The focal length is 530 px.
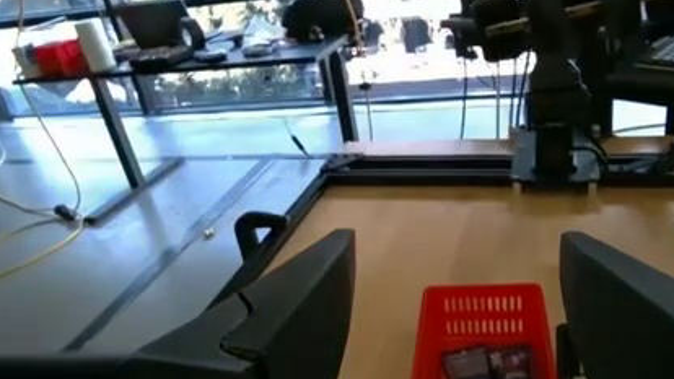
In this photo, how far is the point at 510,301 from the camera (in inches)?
19.64

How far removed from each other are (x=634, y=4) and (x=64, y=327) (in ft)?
7.643

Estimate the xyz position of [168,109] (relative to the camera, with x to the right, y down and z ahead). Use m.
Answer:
(-1.240, -0.601, 4.100)

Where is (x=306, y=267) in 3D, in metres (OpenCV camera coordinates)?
(-0.004, 0.012, 0.086)

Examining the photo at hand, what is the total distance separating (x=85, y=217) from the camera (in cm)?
304.7

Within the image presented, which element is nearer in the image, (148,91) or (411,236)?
(411,236)

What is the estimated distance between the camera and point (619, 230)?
625 mm

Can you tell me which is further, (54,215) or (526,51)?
(54,215)

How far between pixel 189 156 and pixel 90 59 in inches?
47.69

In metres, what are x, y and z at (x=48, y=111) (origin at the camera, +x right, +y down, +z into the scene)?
(-2.263, -0.627, 4.454)

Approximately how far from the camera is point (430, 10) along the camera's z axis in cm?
302.0

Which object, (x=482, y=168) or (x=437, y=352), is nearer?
(x=437, y=352)

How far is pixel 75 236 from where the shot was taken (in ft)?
9.459

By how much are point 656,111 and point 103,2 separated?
3793 millimetres

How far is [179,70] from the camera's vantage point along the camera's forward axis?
227.8 cm

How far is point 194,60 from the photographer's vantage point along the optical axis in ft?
7.498

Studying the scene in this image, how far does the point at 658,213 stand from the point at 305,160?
8.687ft

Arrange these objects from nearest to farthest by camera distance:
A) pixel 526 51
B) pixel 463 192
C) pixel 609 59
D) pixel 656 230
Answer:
1. pixel 526 51
2. pixel 656 230
3. pixel 463 192
4. pixel 609 59

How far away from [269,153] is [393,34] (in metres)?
1.070

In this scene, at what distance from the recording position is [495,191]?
0.771 meters

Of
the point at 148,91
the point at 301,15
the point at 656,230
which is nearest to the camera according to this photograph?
the point at 656,230

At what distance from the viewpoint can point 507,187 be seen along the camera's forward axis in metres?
0.769

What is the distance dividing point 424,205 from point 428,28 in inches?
99.77
